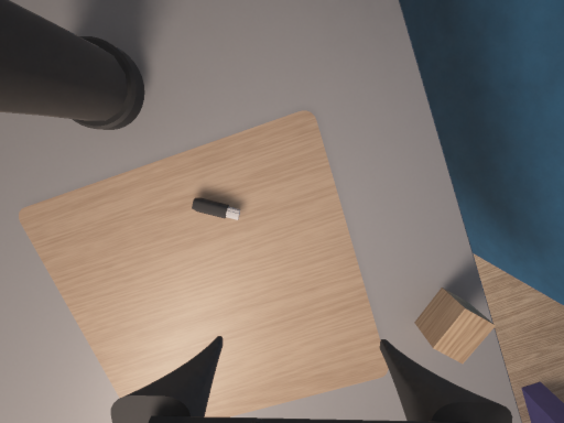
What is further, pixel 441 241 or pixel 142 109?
pixel 441 241

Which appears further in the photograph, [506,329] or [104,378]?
[506,329]

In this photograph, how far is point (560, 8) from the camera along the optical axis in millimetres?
372

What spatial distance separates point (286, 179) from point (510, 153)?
510 millimetres

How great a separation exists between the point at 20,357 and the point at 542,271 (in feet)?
3.136

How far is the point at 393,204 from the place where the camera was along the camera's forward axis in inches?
13.18

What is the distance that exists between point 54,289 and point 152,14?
14.01 inches

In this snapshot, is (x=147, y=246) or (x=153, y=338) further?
(x=153, y=338)

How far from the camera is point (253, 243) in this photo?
1.140ft

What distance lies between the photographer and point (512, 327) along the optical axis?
1196mm

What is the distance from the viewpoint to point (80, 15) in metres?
0.292

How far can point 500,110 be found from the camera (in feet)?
1.761

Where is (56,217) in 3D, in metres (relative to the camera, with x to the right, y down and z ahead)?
(-0.276, 0.007, 0.342)

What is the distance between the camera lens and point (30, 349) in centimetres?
38.8

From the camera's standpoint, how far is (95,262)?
0.356 m

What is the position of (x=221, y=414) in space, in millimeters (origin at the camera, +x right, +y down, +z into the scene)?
(-88, 298, 409)

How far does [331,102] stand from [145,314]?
13.98 inches
